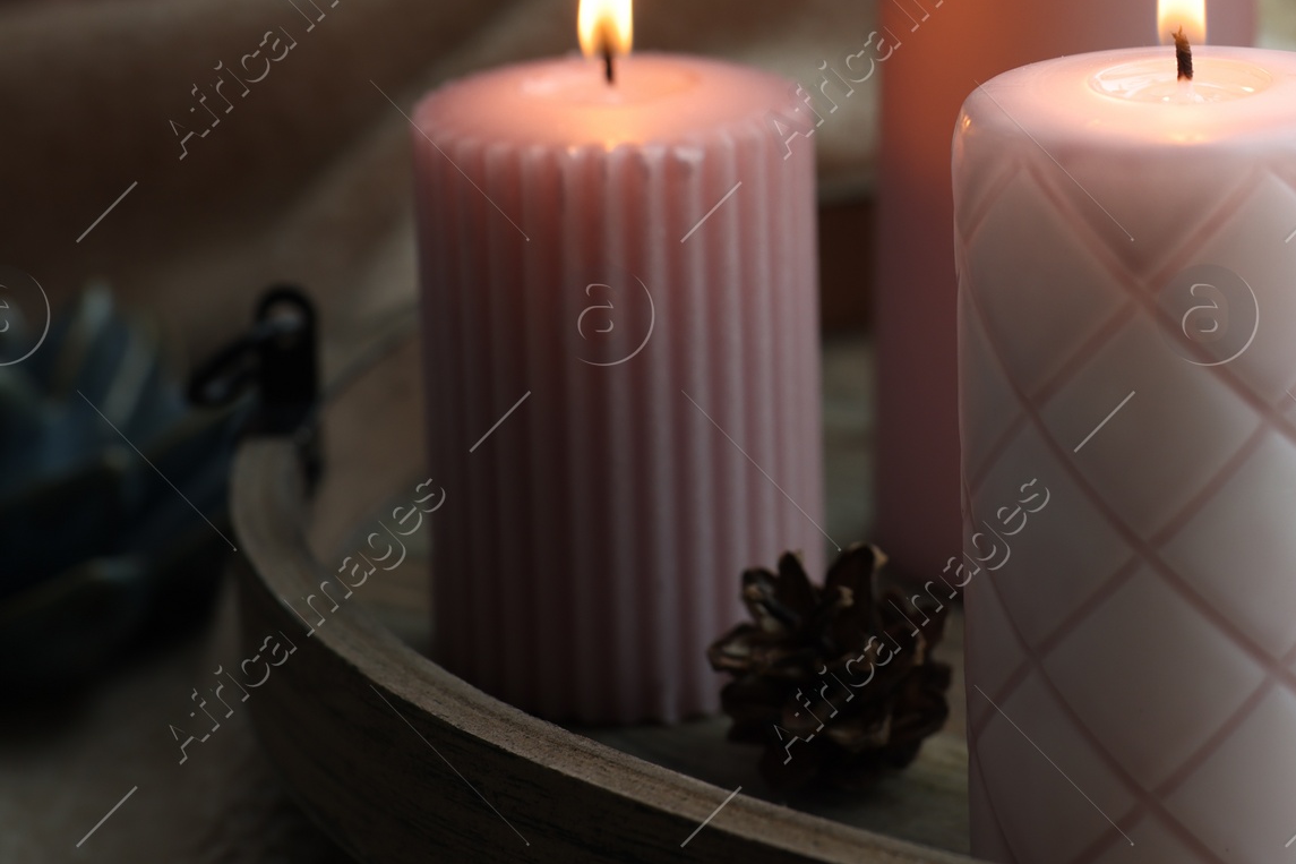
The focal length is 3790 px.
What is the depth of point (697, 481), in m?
0.597
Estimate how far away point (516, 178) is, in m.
0.585
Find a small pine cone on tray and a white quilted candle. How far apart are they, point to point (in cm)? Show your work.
Small pine cone on tray: pixel (832, 674), depth ≈ 57.2 cm
White quilted candle: pixel (1199, 484), depth ≈ 50.8 cm
Offset in the image plane ≈ 6.2 cm
Depth offset = 57.2 - 50.8 = 6.4 cm
Straight-line distance = √(offset in the image plane² + depth offset²) = √(6.2² + 6.4²) = 8.9 cm
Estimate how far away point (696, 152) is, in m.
0.590
